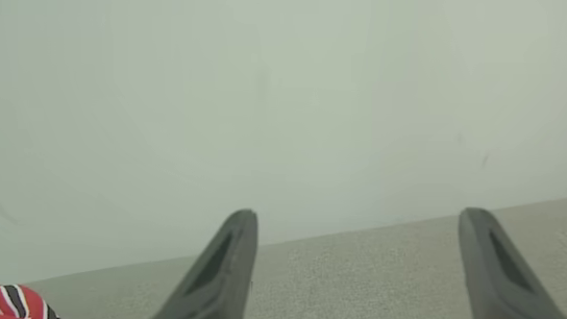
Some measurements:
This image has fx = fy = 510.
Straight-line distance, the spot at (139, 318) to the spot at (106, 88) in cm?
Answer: 30.9 cm
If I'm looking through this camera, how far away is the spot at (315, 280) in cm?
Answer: 40.4 cm
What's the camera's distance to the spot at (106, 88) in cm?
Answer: 61.6 cm
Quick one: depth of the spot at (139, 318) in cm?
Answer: 40.0 cm
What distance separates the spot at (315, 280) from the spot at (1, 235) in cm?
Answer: 45.3 cm
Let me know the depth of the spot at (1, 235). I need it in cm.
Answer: 66.3 cm
